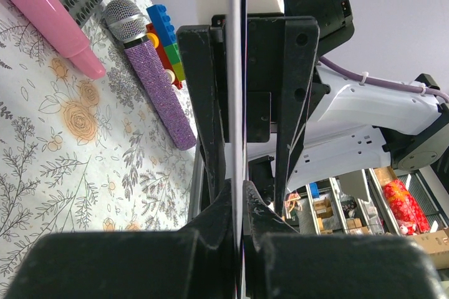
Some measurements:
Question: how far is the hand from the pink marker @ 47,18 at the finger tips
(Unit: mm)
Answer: 246 millimetres

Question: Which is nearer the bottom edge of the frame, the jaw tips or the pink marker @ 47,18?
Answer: the jaw tips

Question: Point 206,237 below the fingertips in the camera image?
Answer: yes

